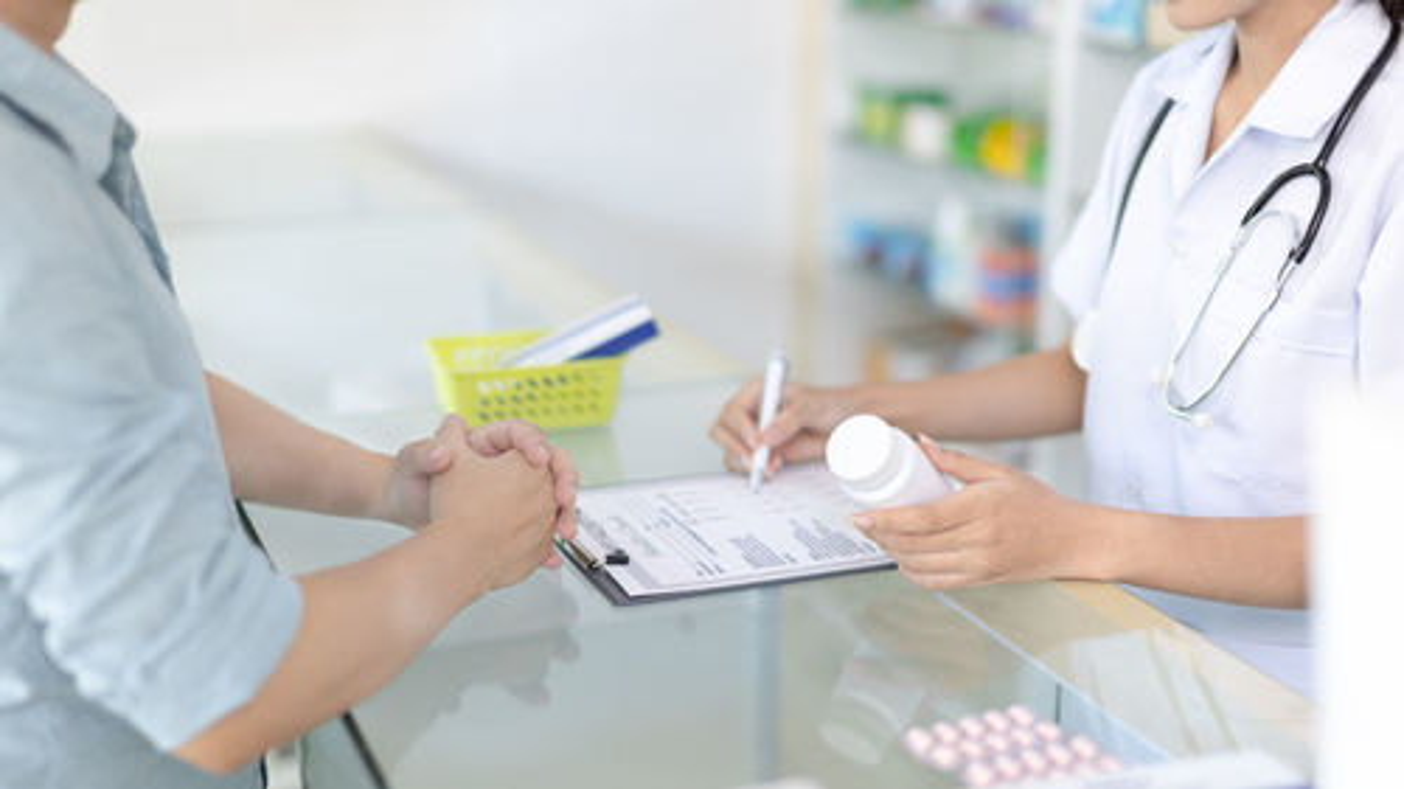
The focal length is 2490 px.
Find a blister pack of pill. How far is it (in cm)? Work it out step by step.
Location: (1006, 748)
Opposite edges: (905, 742), (1118, 759)
Size in pixels = sqrt((1118 - 905)^2 + (759 - 742)^2) = 214 px
Physical size ≈ 12.5 cm
Distance from the camera = focal length * physical size / size in pixels = 2490 * 12.5 / 214 = 145.4 cm
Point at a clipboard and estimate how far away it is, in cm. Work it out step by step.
Location: (717, 537)
Opposite edges: (557, 546), (880, 548)
Size in pixels = sqrt((880 - 557)^2 + (548 - 546)^2) = 323 px
Physical size ≈ 22.3 cm
Distance from the camera = focal length * physical size / size in pixels = 2490 * 22.3 / 323 = 171.9 cm
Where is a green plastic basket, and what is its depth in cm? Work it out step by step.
Location: (520, 386)
Opposite edges: (433, 369), (616, 400)
Size in pixels = sqrt((616 - 433)^2 + (400 - 369)^2) = 186 px
Physical size ≈ 14.5 cm
Distance from the camera = focal length * physical size / size in pixels = 2490 * 14.5 / 186 = 194.1 cm
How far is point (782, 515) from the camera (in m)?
1.755
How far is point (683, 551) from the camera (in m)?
1.684
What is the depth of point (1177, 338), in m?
1.843
